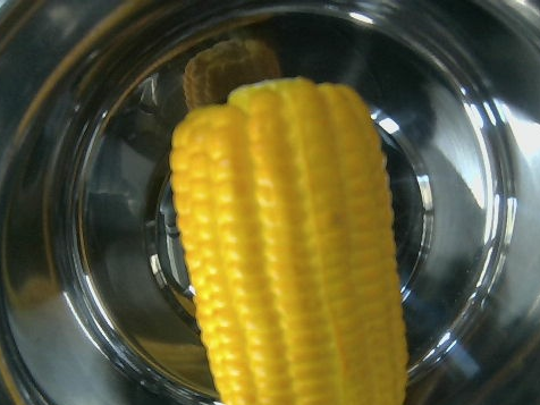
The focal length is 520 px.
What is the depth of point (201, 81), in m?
0.176
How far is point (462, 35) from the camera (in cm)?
17.5
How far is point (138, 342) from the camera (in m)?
0.221
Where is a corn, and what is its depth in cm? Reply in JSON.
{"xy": [281, 190], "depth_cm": 10.2}
